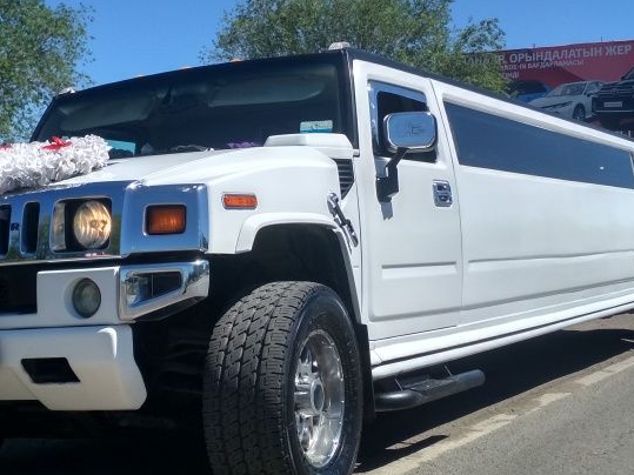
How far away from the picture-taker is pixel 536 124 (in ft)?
26.8

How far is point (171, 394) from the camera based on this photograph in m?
4.63

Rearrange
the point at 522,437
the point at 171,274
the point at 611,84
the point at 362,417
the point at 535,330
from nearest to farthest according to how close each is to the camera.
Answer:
the point at 171,274 < the point at 362,417 < the point at 522,437 < the point at 535,330 < the point at 611,84

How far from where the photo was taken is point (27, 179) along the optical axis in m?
4.46

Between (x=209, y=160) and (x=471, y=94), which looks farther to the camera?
(x=471, y=94)

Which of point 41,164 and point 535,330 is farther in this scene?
point 535,330

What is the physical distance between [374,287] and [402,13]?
19913mm

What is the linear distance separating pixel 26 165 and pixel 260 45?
20385 millimetres

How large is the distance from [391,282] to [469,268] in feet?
3.53

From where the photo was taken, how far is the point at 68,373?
422cm

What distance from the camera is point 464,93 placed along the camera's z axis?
694 cm

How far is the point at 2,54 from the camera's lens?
16.7 m

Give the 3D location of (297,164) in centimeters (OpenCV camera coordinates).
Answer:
(-9, -33, 476)

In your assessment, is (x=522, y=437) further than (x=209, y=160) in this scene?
Yes

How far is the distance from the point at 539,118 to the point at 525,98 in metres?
37.3

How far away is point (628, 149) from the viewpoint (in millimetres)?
10997

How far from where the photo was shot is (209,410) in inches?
167

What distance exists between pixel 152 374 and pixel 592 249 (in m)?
5.37

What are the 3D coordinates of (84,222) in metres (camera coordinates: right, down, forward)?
(-0.95, -0.06, 4.27)

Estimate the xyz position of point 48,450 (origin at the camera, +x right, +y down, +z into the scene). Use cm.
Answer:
(-166, 132, 658)

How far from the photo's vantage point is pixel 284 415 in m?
4.26

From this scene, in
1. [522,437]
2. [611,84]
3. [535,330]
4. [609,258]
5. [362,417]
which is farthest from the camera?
[611,84]

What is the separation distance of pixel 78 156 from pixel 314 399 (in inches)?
58.7
